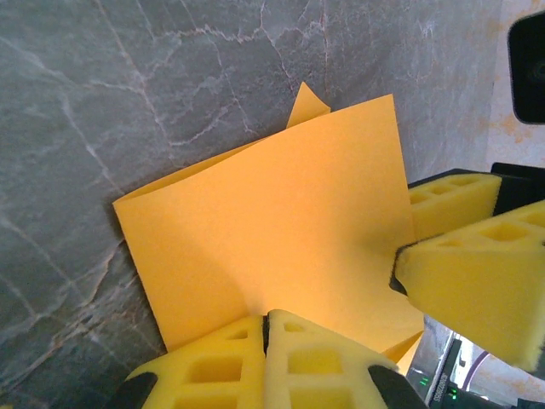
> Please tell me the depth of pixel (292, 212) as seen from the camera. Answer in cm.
roughly 9.6 cm
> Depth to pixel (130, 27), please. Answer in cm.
roughly 6.0 cm
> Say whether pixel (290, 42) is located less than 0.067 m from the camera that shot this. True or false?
false
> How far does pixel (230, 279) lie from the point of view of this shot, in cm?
roughly 8.2 cm
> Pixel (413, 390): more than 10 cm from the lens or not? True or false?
false
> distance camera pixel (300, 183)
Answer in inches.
roughly 3.8 in
